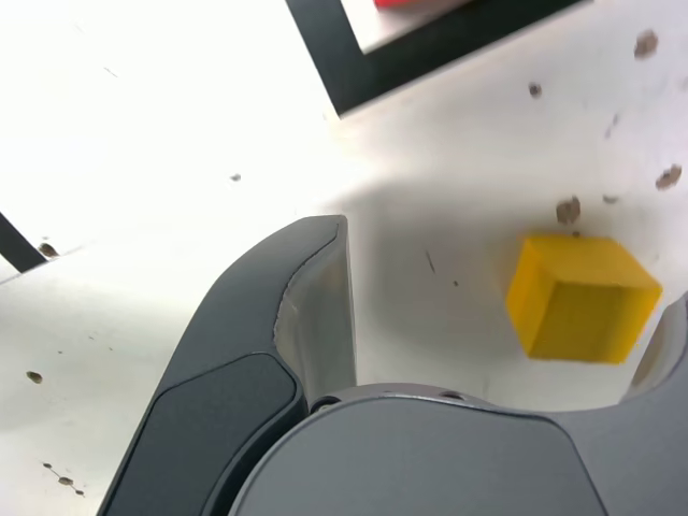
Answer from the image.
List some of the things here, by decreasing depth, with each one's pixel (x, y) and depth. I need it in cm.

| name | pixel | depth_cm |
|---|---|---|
| black square frame | [352, 77] | 16.1 |
| yellow cube | [584, 299] | 15.8 |

